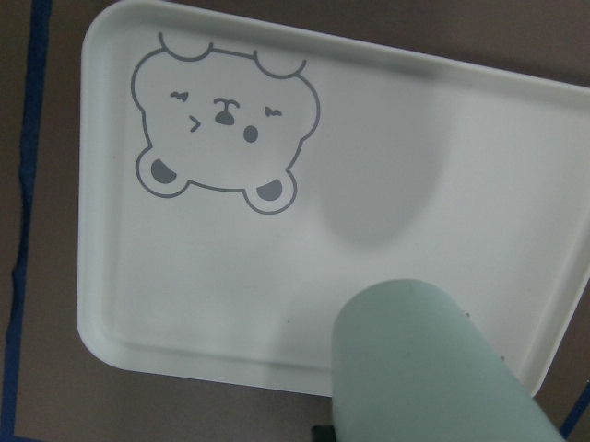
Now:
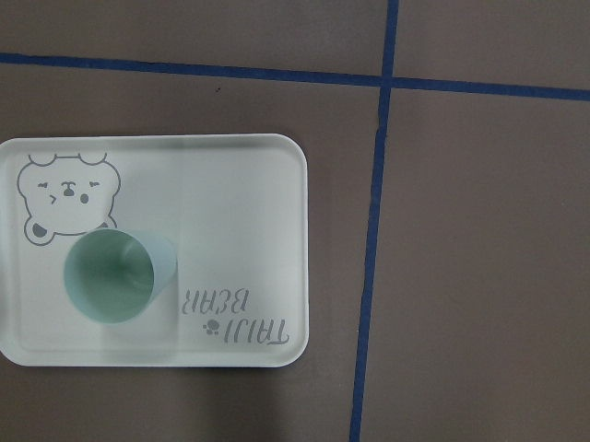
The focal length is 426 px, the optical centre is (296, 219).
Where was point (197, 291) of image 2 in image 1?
hidden
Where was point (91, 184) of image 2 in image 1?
[268, 112]
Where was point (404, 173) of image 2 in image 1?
out of view
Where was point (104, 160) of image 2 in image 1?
[299, 74]
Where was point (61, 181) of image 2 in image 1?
[214, 96]
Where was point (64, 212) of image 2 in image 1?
[212, 150]
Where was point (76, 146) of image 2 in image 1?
[254, 38]
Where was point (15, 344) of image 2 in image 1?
[103, 334]
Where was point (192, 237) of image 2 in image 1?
[410, 227]
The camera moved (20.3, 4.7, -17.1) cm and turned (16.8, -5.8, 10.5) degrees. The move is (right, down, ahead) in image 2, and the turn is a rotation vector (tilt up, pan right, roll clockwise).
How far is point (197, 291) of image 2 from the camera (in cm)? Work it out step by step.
Match in image 1: hidden, so can't triangulate
Depth ≈ 41.6 cm
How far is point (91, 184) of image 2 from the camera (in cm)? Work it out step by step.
Match in image 1: (268, 112)
Lens distortion: small
Without the rotation = (268, 112) rotated by (-16.8, 5.8, -10.5) degrees = (304, 241)
Disparity in x = 304 - 91 = 213 px
Pixels from centre = 304 - 296 = 8 px
Depth = (focal length × move right - pixels from centre × move ahead) / disparity = (426 × 20.3 - 8 × (-17.1)) / 213 = (8647.8 - (-136.8)) / 213 = 8784.6 / 213 = 41.2 cm
